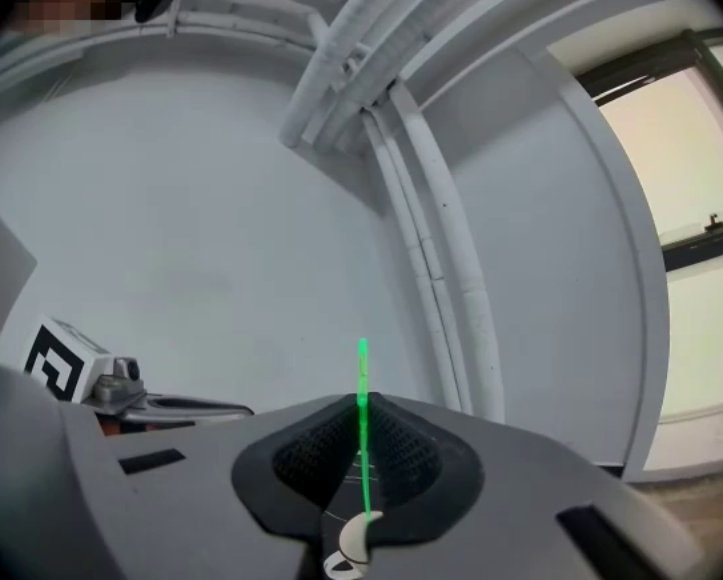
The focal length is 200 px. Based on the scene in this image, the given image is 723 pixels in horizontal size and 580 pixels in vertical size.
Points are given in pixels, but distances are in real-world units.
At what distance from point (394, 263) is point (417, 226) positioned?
0.44 metres

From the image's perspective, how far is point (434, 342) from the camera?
0.81 metres

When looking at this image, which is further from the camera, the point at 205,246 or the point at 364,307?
the point at 364,307

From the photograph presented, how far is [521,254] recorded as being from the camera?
26.55 inches

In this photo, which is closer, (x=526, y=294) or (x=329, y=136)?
(x=526, y=294)

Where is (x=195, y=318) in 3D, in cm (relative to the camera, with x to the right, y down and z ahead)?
(-59.4, 9.8, 59.6)

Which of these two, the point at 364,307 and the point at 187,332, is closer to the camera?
the point at 187,332

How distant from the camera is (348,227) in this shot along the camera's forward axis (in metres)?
1.06

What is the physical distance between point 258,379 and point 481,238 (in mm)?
1079

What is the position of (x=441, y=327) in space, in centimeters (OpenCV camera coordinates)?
(32.6, 15.2, 78.3)

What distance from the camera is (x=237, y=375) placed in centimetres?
63.8

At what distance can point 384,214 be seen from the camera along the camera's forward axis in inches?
48.02

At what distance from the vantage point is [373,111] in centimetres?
81.8

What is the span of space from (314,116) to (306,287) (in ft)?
3.15

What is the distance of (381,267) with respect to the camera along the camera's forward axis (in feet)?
3.76

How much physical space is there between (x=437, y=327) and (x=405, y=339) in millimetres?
381

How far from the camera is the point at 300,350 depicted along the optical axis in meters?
0.80

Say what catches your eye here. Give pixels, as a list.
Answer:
- cup (356,534)
- stick (362,390)
